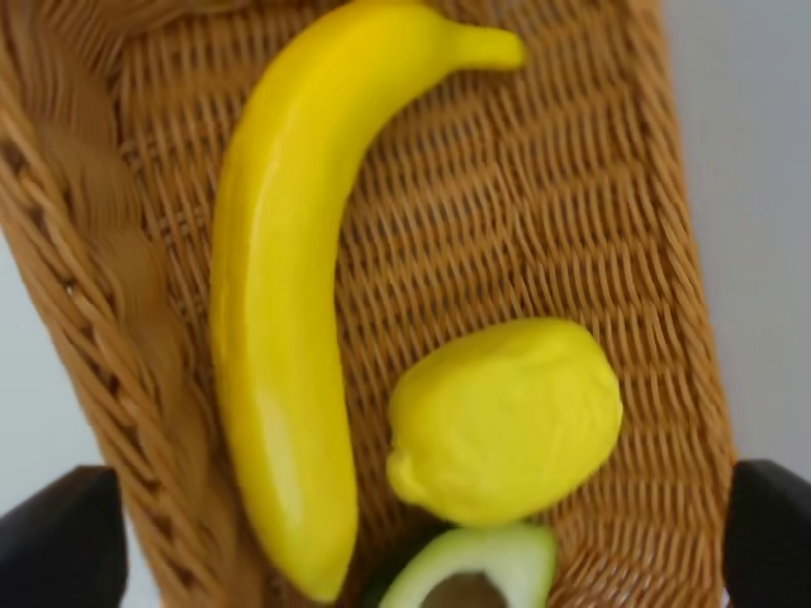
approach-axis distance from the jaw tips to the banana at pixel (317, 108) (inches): 4.5
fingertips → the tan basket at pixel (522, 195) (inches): 7.0
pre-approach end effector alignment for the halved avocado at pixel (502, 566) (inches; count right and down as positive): (1.1, 4.0)
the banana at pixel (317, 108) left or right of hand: left
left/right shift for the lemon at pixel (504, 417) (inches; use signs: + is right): 1.0
